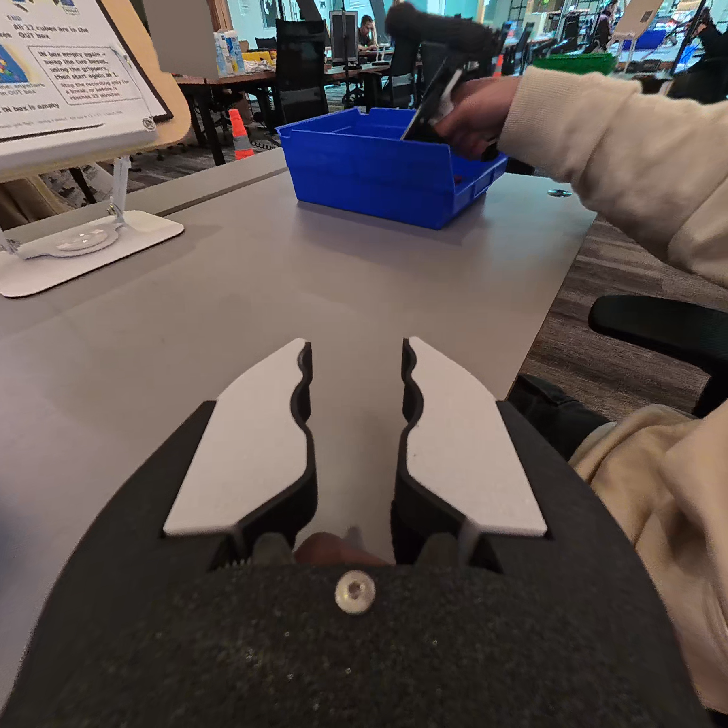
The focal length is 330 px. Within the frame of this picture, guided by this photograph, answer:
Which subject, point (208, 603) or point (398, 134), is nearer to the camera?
point (208, 603)

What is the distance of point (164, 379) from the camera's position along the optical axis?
265 mm

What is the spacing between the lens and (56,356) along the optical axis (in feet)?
0.948

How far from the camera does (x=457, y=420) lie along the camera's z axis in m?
0.086

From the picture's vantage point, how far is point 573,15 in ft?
11.691

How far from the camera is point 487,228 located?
0.447 meters

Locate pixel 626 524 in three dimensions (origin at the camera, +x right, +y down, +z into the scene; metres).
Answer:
(0.196, 0.120, 0.245)

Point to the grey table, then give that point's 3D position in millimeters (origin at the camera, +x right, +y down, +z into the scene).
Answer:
(224,313), at (-141, -50, 328)

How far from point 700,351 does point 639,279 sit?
1767 millimetres

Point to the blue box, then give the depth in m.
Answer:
[371, 174], 0.443 m

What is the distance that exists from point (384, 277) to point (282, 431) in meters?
0.309

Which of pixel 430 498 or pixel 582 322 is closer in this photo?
pixel 430 498

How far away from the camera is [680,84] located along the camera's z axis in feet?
8.705

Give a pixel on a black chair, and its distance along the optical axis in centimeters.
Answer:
(678, 334), 32.8 centimeters

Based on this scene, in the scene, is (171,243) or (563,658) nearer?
(563,658)

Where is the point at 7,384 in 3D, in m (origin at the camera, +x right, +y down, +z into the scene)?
(-0.294, 0.017, 0.266)

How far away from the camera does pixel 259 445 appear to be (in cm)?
7.8

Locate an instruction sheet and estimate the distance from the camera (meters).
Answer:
[56, 103], 0.327 meters

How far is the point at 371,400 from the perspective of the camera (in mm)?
241

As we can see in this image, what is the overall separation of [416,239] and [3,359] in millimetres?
446

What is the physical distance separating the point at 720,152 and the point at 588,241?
6.775 ft
